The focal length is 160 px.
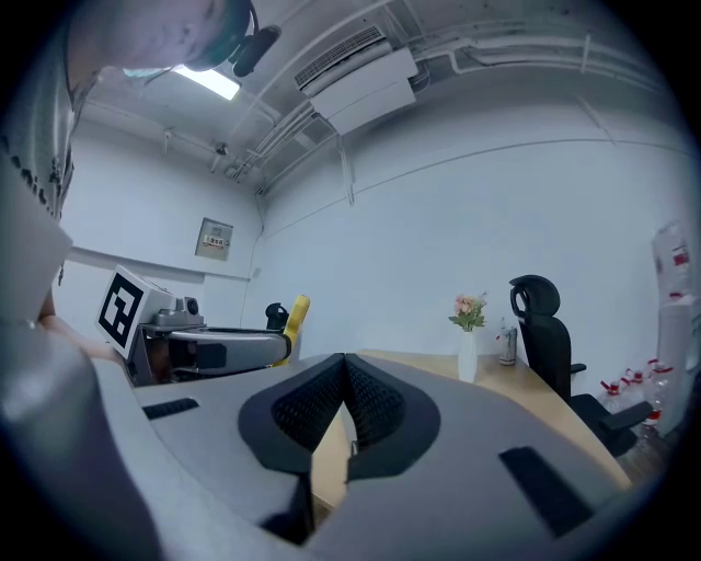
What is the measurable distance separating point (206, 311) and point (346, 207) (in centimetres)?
221.0

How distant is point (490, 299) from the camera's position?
0.810 metres

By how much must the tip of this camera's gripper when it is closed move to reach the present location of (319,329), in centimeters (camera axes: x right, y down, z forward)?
(-27.1, 48.5, 141.6)

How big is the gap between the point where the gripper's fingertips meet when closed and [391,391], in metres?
0.050

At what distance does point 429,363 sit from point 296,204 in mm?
2242

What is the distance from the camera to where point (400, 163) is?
1.305 m

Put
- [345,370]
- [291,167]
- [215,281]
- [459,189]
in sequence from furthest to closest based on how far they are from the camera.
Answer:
[291,167], [215,281], [459,189], [345,370]

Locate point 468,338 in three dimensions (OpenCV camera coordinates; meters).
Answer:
(0.452, 0.246, 0.521)

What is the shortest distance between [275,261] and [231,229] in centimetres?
91.8

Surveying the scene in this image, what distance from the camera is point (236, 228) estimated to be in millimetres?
2219

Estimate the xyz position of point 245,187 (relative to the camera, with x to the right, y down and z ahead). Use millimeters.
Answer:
(-1738, -1445, 2370)

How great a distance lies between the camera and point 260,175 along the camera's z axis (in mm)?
2284

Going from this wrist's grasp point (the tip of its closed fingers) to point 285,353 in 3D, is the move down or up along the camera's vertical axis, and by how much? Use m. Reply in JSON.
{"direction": "down", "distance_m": 0.022}

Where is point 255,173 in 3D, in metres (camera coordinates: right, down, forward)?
(-1.481, -1.591, 2.217)

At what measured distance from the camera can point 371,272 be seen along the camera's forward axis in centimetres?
130.8

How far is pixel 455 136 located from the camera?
1.029 m

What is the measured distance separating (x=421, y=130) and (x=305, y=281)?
6.333 feet

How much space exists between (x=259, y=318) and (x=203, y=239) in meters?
1.370

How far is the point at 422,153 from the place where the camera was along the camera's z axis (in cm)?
119.2

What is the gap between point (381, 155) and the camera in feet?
4.732

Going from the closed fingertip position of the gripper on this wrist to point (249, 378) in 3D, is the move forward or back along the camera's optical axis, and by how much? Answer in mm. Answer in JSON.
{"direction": "back", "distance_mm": 45}

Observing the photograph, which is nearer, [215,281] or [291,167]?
[215,281]

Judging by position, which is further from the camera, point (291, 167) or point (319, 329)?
point (291, 167)

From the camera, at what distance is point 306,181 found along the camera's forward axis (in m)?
2.050

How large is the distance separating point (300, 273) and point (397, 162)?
4.891ft

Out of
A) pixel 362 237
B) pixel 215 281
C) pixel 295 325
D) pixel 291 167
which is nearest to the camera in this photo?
pixel 295 325

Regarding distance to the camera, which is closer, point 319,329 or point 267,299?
point 319,329
